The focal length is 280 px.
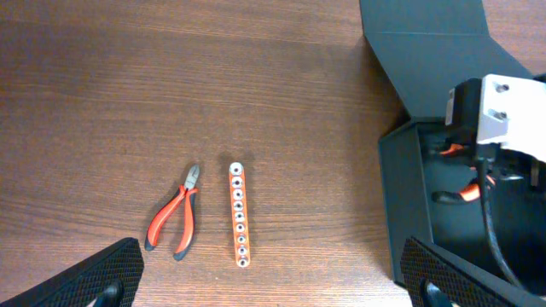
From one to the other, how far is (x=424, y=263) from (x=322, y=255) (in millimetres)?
269

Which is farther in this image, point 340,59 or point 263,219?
point 340,59

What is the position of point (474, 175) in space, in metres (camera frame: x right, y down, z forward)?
(0.272, 0.029, 0.371)

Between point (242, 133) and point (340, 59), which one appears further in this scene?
point (340, 59)

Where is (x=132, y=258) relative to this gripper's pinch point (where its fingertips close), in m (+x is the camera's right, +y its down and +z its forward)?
(-0.045, 0.001, -0.005)

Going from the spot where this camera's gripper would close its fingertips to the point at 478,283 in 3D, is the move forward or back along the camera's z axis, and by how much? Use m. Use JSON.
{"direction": "back", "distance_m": 0.033}

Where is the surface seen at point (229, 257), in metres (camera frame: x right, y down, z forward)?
(-0.052, 0.122, 0.327)

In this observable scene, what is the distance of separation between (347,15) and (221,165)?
0.958 ft

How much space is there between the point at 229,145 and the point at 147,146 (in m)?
0.10

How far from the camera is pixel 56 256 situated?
1.021 feet

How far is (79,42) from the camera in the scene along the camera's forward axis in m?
0.37

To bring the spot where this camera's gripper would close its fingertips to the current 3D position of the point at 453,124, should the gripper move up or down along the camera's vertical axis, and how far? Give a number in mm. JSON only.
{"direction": "up", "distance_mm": 57}

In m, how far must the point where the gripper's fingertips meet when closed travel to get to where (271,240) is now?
0.25

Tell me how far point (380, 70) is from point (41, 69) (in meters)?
0.46

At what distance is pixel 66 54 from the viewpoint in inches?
14.35

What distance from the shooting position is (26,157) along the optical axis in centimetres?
33.2

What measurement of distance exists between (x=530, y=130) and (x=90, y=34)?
489mm

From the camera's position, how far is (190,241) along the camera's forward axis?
318mm

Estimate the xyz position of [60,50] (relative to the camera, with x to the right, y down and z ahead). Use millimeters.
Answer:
(-285, -138, 365)

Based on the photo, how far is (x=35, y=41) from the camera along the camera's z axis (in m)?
0.36

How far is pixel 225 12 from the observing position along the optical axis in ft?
1.31

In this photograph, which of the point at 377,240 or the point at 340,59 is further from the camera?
the point at 340,59

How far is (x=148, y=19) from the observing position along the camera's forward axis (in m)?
0.39

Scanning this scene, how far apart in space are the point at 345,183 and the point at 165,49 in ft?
0.99

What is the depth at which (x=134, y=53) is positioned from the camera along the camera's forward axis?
0.37 metres
